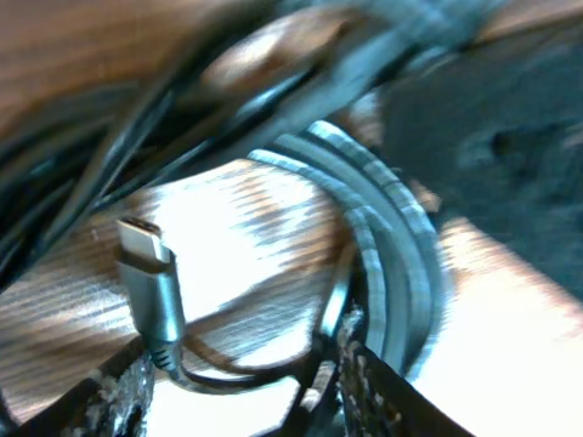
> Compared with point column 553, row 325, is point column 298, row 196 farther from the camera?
Nope
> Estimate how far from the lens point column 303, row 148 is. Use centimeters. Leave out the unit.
9.2
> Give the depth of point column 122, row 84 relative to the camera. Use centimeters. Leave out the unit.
7.4
